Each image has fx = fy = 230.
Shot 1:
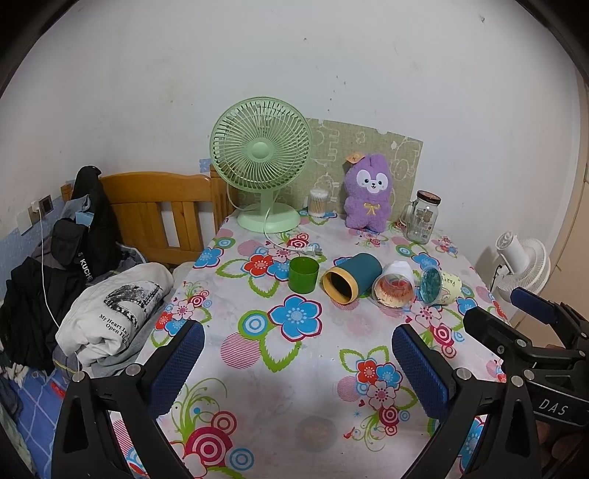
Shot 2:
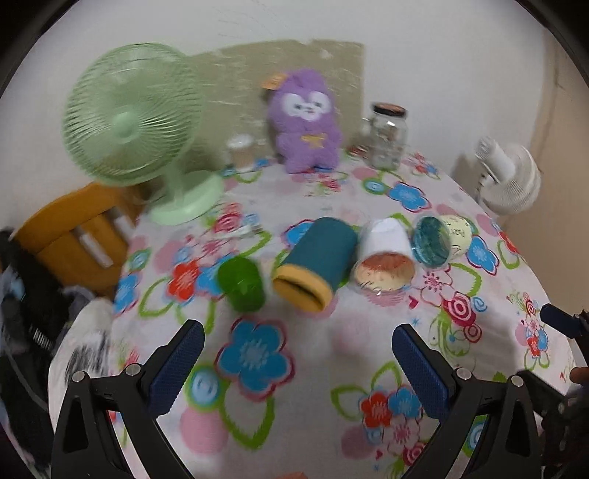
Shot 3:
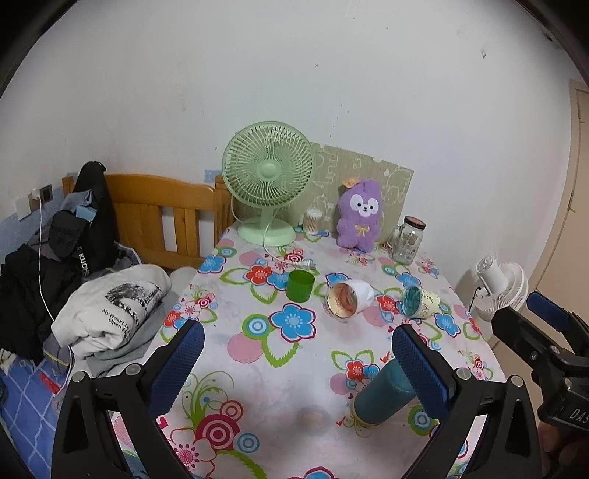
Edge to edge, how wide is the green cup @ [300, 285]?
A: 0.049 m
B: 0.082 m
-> A
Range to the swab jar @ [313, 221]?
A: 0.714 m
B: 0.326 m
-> A
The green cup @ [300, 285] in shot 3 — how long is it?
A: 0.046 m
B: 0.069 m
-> B
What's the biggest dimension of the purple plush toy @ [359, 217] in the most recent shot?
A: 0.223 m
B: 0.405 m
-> A
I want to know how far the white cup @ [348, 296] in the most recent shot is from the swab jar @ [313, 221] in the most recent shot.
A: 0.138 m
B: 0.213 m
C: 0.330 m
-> C
